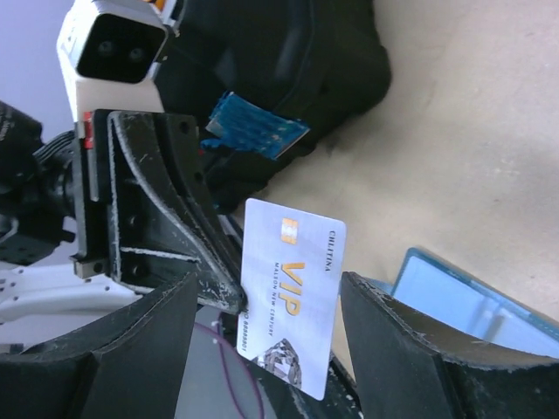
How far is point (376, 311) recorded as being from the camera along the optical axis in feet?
0.320

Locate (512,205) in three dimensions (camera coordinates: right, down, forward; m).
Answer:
(0.157, -0.003, 0.258)

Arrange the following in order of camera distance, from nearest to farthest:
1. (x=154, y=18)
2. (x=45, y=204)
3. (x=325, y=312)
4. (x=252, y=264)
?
(x=325, y=312) < (x=252, y=264) < (x=154, y=18) < (x=45, y=204)

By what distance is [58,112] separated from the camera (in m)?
0.628

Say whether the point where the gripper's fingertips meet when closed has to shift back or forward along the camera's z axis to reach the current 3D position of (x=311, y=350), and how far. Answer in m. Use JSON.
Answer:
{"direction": "forward", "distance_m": 0.021}

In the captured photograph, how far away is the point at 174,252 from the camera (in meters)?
0.206

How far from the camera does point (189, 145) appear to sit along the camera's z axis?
0.229 metres

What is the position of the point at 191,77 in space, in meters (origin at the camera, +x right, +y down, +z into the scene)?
(-0.077, -0.115, 0.330)

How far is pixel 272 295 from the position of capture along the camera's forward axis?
0.591ft

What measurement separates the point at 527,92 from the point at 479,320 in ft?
0.523

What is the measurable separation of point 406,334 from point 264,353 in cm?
12.0

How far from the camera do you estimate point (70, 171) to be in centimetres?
23.9

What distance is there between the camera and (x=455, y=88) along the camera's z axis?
1.020 ft

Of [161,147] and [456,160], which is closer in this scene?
[161,147]

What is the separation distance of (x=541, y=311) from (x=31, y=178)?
338 millimetres

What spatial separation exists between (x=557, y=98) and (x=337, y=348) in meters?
0.280

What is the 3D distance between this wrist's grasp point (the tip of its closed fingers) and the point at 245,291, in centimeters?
4.7

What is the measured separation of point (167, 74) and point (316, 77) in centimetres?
13.0

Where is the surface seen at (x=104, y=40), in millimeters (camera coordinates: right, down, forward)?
(-92, -88, 196)

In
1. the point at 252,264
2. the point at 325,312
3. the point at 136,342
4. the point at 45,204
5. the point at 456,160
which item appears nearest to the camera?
the point at 136,342

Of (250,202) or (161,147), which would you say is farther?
(161,147)

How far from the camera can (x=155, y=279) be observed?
21.8 cm

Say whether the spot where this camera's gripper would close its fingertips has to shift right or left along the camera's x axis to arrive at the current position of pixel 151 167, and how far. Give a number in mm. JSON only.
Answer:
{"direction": "left", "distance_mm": 64}

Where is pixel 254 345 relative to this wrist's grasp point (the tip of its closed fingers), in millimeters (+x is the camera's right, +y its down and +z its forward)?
(-8, 41, 43)

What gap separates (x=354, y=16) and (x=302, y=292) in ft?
1.005

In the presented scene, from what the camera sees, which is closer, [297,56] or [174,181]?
[174,181]

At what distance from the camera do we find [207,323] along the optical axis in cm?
64.5
